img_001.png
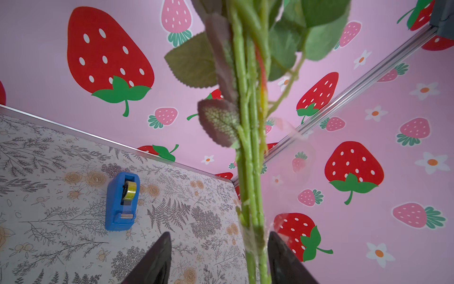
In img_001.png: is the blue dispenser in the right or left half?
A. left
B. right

A

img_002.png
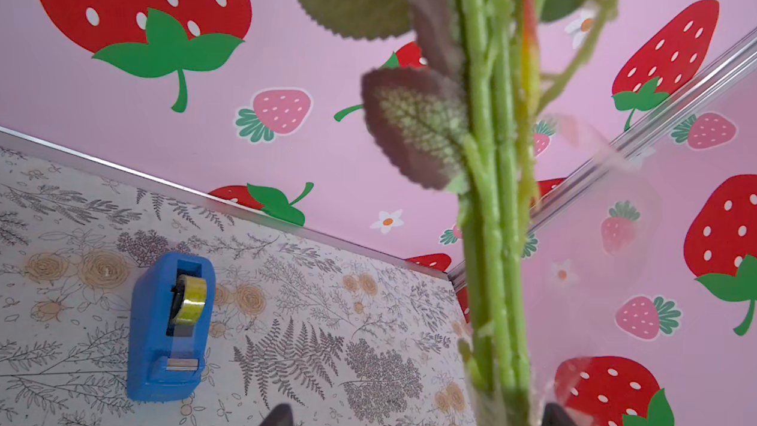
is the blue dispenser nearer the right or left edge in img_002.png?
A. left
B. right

A

